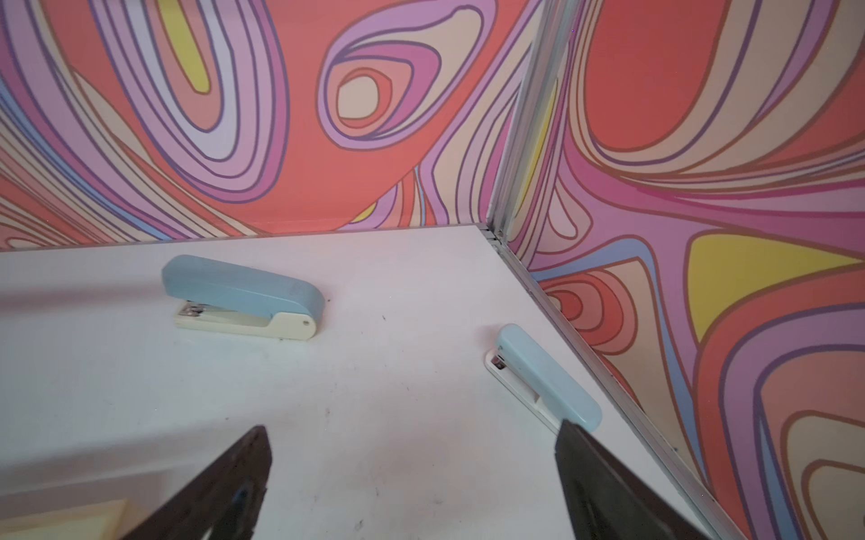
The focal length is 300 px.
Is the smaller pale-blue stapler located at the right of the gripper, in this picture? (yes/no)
Yes.
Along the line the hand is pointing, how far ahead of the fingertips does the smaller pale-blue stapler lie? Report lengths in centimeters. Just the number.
13.6
